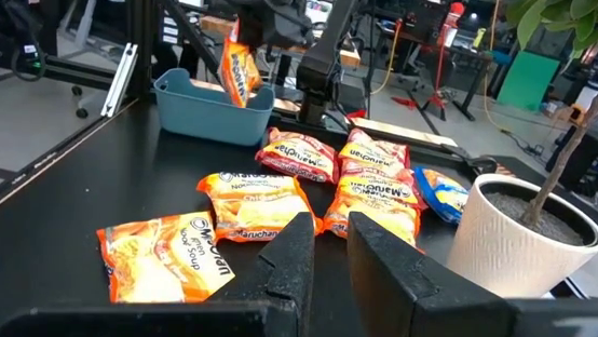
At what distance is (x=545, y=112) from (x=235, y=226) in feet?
20.75

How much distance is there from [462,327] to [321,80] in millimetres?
680

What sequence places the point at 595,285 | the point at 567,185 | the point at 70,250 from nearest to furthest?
the point at 70,250
the point at 595,285
the point at 567,185

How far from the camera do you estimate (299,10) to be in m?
0.53

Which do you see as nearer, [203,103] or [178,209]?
[178,209]

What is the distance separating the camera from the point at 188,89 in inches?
26.31

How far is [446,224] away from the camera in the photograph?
568 mm

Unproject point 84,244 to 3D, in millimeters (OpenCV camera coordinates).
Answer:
(-224, 80, 371)

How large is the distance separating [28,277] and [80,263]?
0.135 ft

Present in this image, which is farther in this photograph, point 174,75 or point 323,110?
point 323,110

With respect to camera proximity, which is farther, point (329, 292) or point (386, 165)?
point (386, 165)

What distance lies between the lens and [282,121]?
750mm

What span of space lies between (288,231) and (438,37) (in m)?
4.67

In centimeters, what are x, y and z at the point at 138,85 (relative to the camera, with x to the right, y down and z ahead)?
(-30.9, -15.9, 68.8)

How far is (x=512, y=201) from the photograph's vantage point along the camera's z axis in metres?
0.42

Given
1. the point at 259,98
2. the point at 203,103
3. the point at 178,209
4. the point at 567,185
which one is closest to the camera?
the point at 178,209

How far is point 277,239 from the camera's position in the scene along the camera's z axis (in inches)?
3.33

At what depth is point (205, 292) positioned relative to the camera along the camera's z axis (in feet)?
1.04

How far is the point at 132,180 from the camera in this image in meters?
0.48

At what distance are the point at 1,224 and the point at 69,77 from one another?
415 millimetres

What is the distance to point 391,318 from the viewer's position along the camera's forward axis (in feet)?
0.23

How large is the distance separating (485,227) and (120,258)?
0.36 meters

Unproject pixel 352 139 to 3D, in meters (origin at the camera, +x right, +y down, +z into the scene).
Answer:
(0.105, -0.056, 0.701)
